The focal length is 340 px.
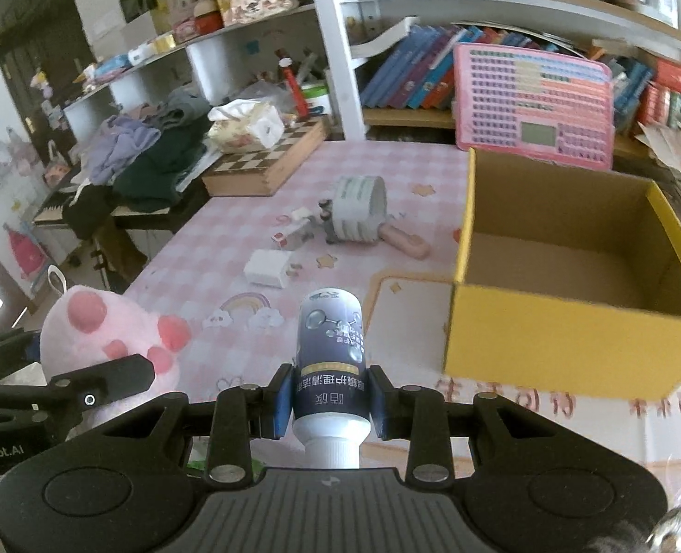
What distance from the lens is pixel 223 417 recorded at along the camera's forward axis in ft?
0.243

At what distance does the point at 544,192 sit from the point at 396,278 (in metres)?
0.187

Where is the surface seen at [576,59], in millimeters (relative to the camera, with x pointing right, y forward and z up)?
(404, 390, 373)

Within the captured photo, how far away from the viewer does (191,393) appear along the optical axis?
299 millimetres

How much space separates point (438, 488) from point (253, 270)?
0.363m

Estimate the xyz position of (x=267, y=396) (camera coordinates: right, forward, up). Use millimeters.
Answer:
(-22, 97, -36)

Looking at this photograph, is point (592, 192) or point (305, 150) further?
point (305, 150)

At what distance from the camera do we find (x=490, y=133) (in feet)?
1.702

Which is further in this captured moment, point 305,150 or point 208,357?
point 305,150

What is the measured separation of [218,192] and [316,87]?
0.935 ft

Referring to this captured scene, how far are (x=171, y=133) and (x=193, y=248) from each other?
0.330 m

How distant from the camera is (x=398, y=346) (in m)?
0.299

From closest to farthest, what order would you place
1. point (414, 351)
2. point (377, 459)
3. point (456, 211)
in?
point (377, 459) → point (414, 351) → point (456, 211)

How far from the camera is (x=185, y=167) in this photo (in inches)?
22.48

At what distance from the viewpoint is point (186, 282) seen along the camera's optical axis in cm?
42.2

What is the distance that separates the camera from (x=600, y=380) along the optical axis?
19.0 centimetres

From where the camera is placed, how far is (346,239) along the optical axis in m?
0.399

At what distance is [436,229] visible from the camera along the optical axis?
1.324 feet

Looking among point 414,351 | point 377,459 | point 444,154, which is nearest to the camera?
point 377,459

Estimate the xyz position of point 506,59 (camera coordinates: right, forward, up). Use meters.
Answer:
(0.283, 0.446, 0.369)

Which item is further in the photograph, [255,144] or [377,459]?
[255,144]

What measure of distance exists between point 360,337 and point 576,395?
213mm

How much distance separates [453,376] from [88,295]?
0.857 ft
